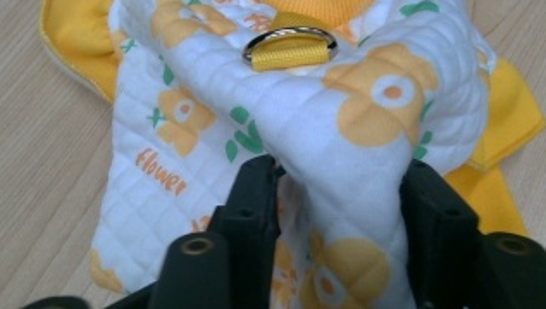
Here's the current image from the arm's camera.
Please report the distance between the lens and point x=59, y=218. 16cm.
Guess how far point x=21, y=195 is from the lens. 17cm.
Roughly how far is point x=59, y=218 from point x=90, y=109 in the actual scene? 5cm.
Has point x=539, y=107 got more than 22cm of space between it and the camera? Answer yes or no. No.
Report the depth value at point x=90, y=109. 17cm.
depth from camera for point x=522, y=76 17cm.
